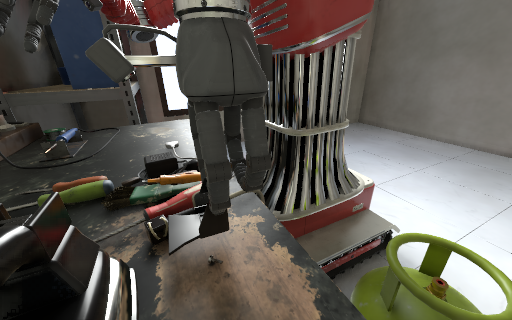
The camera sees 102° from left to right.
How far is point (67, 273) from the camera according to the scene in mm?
142

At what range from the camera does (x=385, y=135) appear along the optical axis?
203.0 cm

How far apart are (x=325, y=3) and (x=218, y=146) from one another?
0.41 meters

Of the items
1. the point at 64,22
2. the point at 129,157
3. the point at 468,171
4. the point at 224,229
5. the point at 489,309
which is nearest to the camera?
the point at 224,229

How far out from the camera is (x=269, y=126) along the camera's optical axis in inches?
24.53

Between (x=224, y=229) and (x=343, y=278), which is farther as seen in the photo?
(x=343, y=278)

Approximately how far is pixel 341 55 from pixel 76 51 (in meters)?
0.89

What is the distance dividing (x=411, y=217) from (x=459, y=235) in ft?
0.52

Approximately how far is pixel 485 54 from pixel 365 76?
0.96 metres

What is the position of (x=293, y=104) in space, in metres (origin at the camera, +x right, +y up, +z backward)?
(0.094, 0.140, -0.520)

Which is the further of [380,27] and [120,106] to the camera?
[380,27]

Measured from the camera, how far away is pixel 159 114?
61.67 inches

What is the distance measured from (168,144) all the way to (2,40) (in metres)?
0.88

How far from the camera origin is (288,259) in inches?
8.65

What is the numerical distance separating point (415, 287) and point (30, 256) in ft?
1.46

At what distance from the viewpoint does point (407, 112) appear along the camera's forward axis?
202.6 cm

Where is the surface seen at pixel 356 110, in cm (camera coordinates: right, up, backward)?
(119.9, 59.1, -246.8)

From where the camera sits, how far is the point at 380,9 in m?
2.07

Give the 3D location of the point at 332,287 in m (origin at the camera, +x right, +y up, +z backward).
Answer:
(0.070, -0.117, -0.191)

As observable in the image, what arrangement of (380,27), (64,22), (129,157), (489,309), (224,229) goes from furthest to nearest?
(380,27) → (64,22) → (489,309) → (129,157) → (224,229)

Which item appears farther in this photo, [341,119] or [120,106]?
[120,106]

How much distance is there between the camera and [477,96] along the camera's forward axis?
156.8 cm

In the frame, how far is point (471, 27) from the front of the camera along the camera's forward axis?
1.53 meters
